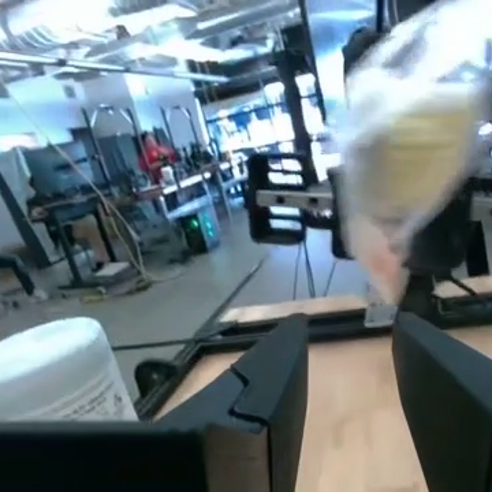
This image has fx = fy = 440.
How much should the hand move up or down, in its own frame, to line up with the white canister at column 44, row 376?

12.9 centimeters down in the wrist view.

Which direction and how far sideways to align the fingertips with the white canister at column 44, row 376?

Close to 19.1 centimeters to the left.

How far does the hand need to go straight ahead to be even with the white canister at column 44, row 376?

15.6 centimeters ahead.

